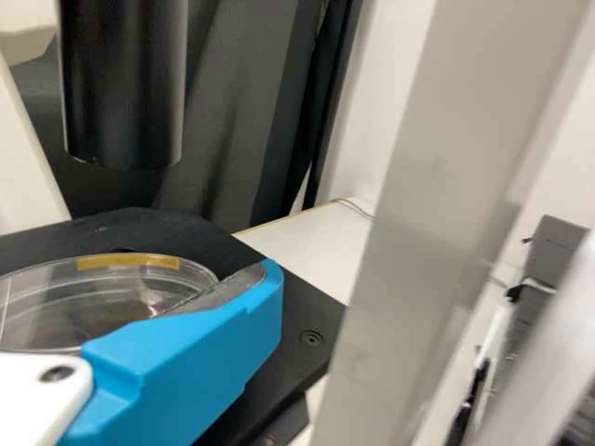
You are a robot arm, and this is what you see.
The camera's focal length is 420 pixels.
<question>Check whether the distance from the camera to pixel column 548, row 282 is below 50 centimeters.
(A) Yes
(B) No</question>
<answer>(A) Yes</answer>
